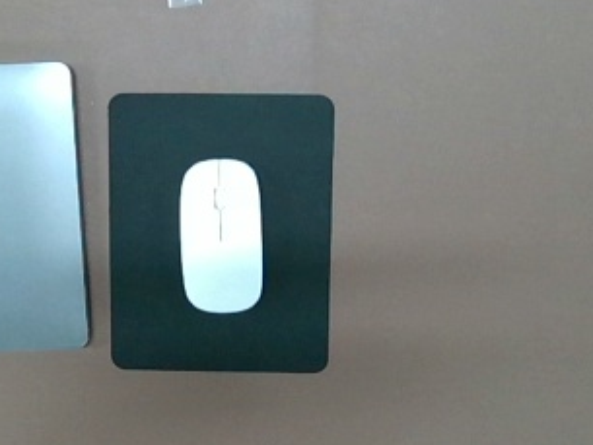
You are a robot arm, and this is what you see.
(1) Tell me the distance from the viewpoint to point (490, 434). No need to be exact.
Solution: Approx. 59cm
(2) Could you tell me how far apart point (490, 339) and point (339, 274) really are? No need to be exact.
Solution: Approx. 12cm
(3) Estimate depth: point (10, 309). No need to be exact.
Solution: Approx. 54cm
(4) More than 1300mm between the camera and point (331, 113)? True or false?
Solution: False
